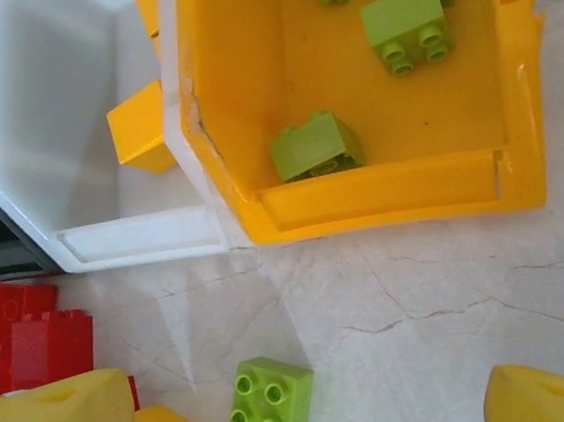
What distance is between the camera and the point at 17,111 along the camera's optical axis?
251mm

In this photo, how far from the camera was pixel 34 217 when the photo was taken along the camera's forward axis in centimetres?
25.1

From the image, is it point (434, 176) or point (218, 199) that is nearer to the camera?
point (434, 176)

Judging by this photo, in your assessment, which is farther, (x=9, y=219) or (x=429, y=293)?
(x=9, y=219)

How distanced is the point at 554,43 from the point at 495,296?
0.360ft

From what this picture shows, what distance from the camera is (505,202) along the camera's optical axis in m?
0.169

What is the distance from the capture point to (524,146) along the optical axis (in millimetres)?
153

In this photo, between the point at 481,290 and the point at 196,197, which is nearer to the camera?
the point at 481,290

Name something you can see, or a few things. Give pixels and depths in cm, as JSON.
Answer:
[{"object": "green brick", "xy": [272, 400], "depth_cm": 21.6}, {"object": "orange bin", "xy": [218, 60], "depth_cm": 19.9}]

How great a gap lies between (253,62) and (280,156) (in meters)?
0.048

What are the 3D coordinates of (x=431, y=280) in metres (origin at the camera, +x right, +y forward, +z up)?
(0.066, 0.213, -0.031)

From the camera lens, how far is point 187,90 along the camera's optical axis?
18.3 cm

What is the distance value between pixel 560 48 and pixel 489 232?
0.083 metres

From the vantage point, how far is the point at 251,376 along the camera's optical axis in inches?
8.79

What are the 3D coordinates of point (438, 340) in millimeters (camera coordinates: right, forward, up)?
(68, 208, -56)

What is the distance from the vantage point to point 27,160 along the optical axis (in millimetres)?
252

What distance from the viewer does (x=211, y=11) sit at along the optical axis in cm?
20.0

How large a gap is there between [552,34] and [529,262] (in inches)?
3.85
